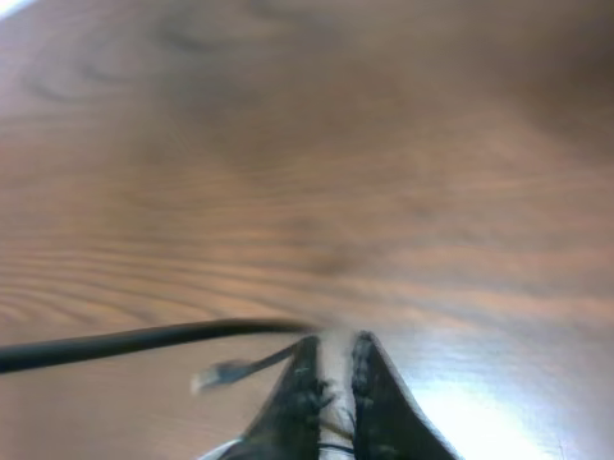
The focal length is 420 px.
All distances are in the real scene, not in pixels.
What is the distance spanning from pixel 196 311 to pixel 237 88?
0.18 metres

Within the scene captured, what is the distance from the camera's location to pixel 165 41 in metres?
0.36

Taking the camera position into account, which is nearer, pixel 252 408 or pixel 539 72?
pixel 539 72

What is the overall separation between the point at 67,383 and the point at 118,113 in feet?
0.87

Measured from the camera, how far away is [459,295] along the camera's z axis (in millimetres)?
238

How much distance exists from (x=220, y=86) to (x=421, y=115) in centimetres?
16.3

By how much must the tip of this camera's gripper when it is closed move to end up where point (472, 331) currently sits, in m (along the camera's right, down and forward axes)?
(0.090, 0.024, 0.139)

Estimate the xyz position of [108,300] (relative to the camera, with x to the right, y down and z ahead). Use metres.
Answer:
(-0.180, 0.065, 0.385)

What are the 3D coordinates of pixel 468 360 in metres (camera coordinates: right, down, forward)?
(0.094, 0.076, 0.235)

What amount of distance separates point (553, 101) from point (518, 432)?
18.2cm

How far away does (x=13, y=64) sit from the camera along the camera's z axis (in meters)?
0.47

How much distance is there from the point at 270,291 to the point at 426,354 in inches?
4.57

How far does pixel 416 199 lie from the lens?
25.1 centimetres

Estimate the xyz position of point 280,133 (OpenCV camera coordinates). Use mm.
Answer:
(-18, -69, 299)

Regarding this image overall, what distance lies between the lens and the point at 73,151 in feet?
1.36

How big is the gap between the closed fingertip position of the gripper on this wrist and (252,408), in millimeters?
237

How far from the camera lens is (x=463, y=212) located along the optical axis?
0.779 ft

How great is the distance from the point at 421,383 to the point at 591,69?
7.81 inches

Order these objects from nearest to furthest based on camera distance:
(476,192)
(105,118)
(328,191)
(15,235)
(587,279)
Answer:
(587,279) < (476,192) < (328,191) < (105,118) < (15,235)

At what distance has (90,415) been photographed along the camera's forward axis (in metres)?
0.40

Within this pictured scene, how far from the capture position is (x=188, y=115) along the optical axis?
34.2cm

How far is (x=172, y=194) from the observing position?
34.9 cm

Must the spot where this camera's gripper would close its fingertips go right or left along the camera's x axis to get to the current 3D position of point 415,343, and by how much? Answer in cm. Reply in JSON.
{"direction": "right", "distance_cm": 6.1}

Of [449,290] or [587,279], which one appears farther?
[449,290]

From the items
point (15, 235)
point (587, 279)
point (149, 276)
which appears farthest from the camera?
point (15, 235)

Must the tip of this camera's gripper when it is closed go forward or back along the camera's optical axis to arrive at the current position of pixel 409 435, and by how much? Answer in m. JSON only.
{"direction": "back", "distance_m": 0.035}

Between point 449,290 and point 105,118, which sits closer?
point 449,290
